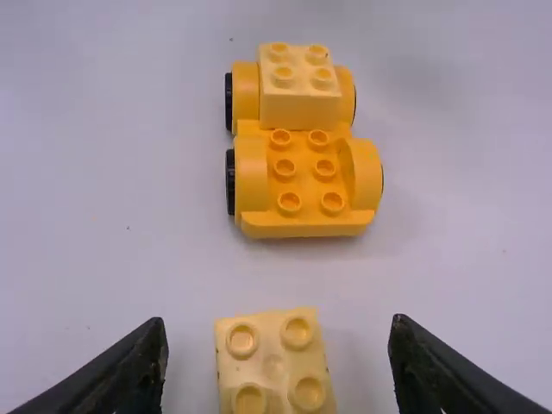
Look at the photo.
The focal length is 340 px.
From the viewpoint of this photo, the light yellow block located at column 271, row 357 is 9.6 cm away.
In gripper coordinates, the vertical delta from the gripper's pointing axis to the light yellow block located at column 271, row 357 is 0.6 cm down.
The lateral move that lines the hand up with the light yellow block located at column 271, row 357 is 0.2 cm to the left.
